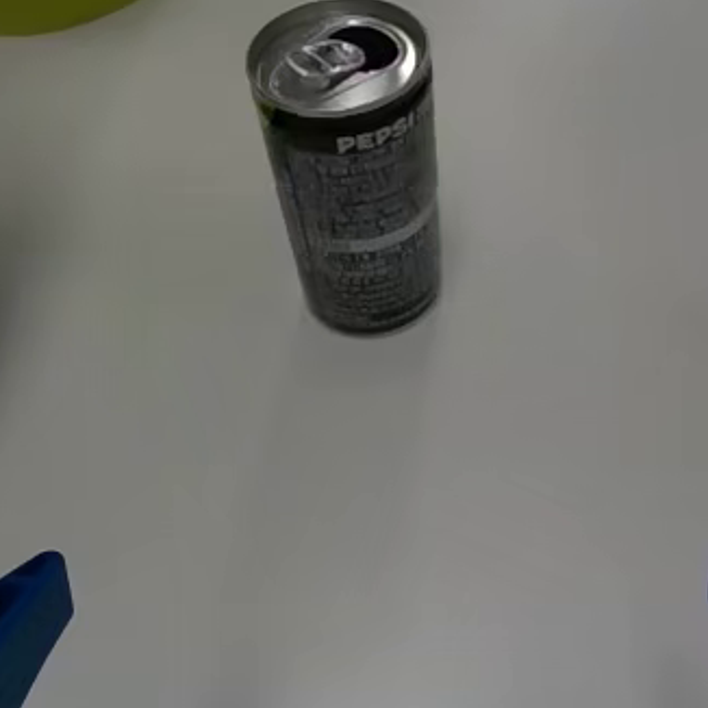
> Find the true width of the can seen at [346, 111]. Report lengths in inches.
1.9 in, roughly.
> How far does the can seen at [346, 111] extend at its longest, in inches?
Looks like 4.3 in.
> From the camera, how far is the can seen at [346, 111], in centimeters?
Somewhere near 22.8 cm.
